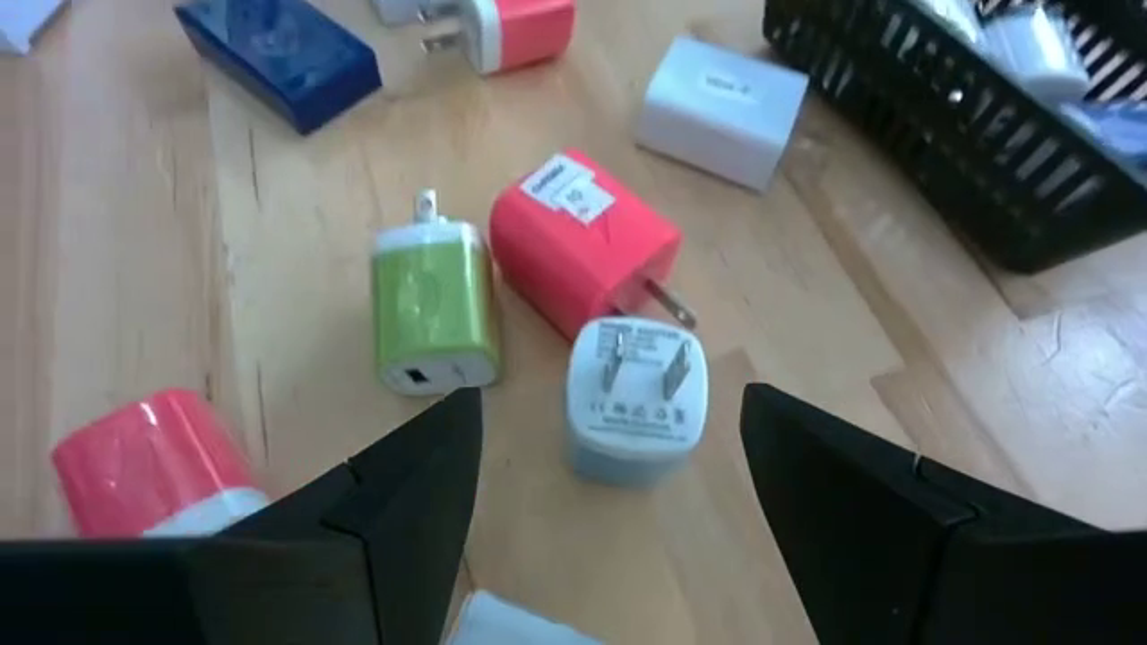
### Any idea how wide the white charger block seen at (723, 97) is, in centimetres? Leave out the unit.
5

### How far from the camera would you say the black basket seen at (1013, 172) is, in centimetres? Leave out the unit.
17

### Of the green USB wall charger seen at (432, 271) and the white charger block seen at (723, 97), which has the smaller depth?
green USB wall charger

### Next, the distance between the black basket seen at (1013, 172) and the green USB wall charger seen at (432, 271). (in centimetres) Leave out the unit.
17

